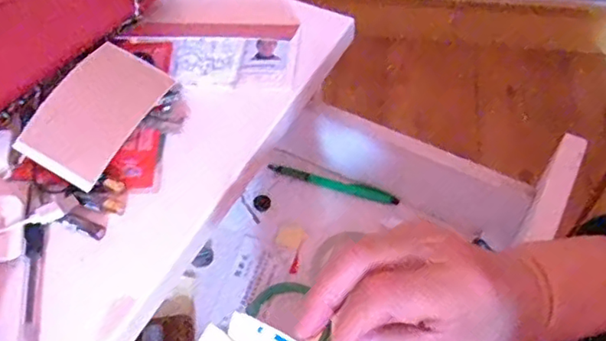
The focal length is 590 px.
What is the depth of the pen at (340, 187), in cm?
60.1
